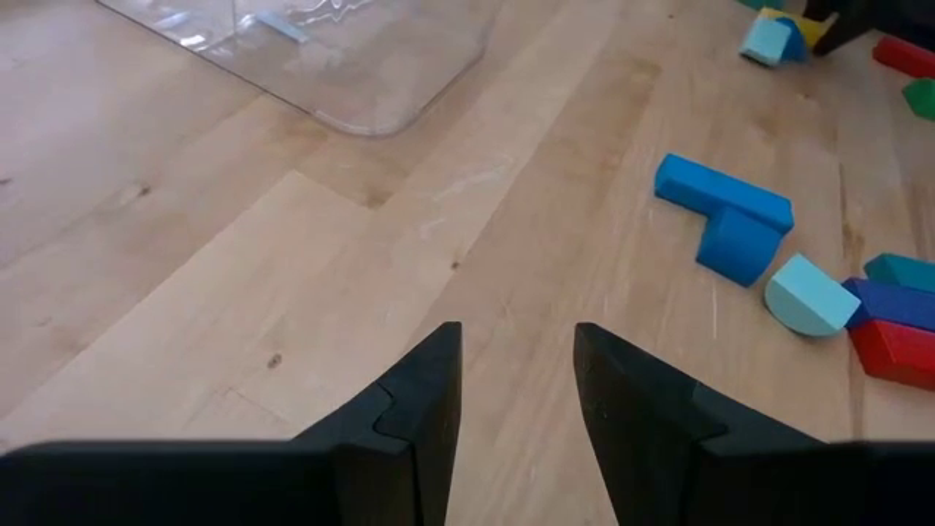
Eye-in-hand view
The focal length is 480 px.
- After giving the photo a quarter turn to the left, is the gripper below or above the teal block at <810, 301>?
- Below.
- Were the two exactly the same model, which would appear tinier in this gripper's view, the light-blue cube at <770, 34> or the teal block at <810, 301>?
- The light-blue cube.
- If a sensor reports each object's distance from the lens in meters, which reading would be higher, the light-blue cube at <770, 34> or the teal block at <810, 301>?
- The light-blue cube.
- Where should a robot be, left or right of the teal block at <810, 301>, to push it away from the side edge of the picture it's nearest?
- Right.
- If the right side of the image is trimmed away right up to the gripper, is the light-blue cube at <770, 34> removed?
- Yes.
- Bucketing x into two bins where bin 0 is the left half, which does the light-blue cube at <770, 34> fall in, column 0 or column 1?
- Column 1.
